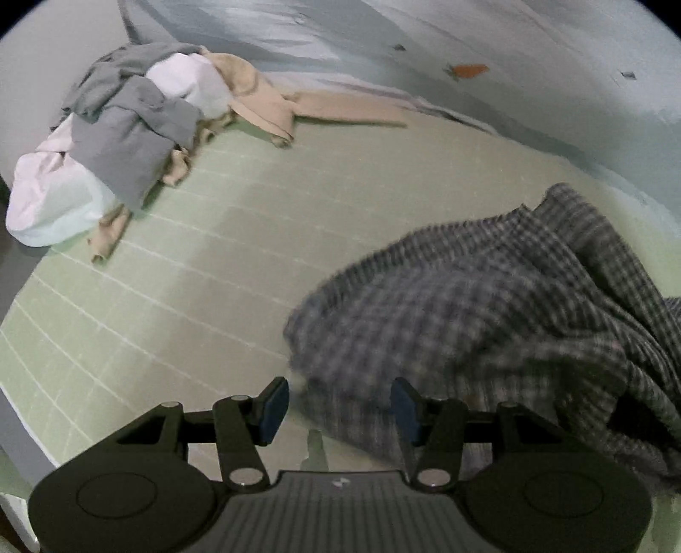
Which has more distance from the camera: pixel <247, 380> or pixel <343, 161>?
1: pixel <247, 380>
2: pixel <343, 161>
2
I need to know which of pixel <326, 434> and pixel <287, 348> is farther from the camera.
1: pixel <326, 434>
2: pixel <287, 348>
2
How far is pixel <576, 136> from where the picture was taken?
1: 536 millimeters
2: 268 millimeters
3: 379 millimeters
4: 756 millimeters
3
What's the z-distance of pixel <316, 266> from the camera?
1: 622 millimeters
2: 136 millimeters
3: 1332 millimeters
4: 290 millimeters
4
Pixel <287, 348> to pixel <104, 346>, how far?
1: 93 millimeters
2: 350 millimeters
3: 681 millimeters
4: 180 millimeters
4
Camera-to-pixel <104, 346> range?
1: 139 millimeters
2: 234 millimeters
2
